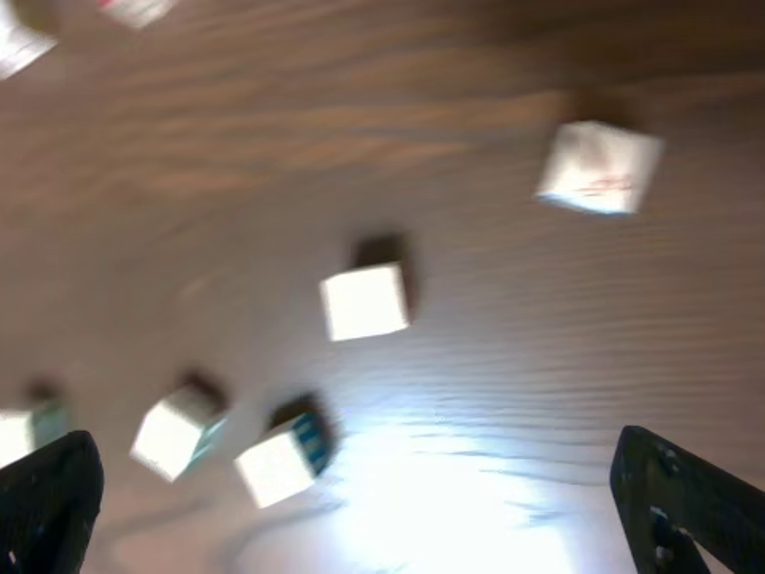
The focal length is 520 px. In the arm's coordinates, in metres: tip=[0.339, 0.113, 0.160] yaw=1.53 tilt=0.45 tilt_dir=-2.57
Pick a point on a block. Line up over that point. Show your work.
Block: pixel (603, 158)
Going straight down, the gripper lands at: (438, 334)
Offset right in the image ≈ 0.067 m
Offset up in the image ≈ 0.078 m
Image right, in the arm's axes = (cos(yaw), sin(yaw)) = (cos(1.53), sin(1.53)) = (0.041, 0.999)
Image up, in the arm's axes = (-sin(yaw), cos(yaw)) = (-0.999, 0.041)
Move = offset right × image right + offset up × image up = 0.067 × (0.041, 0.999) + 0.078 × (-0.999, 0.041) = (-0.075, 0.070) m
New position = tip + move = (0.339, 0.113) + (-0.075, 0.070) = (0.264, 0.183) m
Distance to move = √((-0.075)² + 0.070²) = 0.103 m
Lined up to begin with (within 0.02 m)? 0.103 ≥ 0.02, so no
